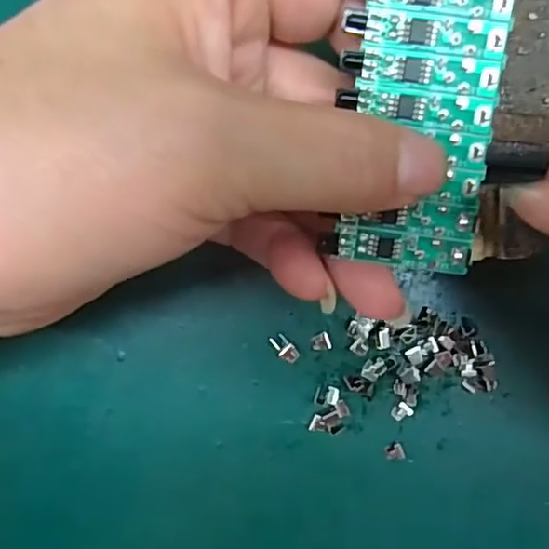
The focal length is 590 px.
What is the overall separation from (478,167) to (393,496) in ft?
0.362

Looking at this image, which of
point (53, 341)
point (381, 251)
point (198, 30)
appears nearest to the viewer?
point (198, 30)

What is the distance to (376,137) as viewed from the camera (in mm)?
115

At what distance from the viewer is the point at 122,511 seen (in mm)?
185

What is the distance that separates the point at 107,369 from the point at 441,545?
0.120 m

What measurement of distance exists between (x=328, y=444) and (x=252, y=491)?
28mm

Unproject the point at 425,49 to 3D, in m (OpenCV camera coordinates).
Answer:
(0.033, -0.049, 0.127)

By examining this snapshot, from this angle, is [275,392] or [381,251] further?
[275,392]

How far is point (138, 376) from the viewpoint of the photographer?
185 millimetres

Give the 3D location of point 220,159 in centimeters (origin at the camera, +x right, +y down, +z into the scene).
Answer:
(-0.9, -1.9, 9.7)

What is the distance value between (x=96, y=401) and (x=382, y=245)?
0.104 meters

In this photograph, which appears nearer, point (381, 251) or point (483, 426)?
point (381, 251)

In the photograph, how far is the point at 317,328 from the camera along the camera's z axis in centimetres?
18.5

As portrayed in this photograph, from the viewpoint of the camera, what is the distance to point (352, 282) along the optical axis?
0.458 feet

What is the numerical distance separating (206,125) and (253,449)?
0.120m

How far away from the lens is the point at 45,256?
0.098 meters

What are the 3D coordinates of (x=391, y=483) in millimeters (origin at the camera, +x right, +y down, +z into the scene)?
(37, 66, 187)

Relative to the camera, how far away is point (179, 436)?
0.185 meters

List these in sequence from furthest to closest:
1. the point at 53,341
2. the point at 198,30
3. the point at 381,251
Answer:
the point at 53,341, the point at 381,251, the point at 198,30

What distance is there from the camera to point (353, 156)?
0.360 ft

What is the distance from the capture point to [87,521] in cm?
18.5

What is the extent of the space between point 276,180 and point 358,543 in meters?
0.134

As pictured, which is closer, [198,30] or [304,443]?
[198,30]
